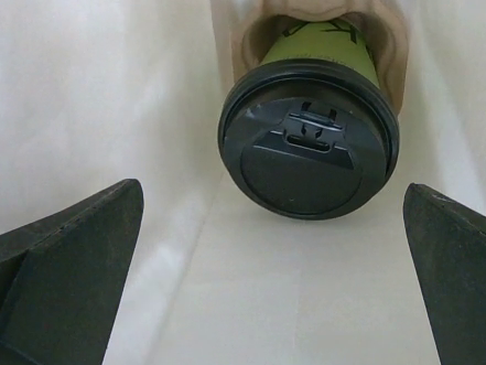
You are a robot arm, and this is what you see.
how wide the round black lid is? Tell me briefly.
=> 90 millimetres or so.
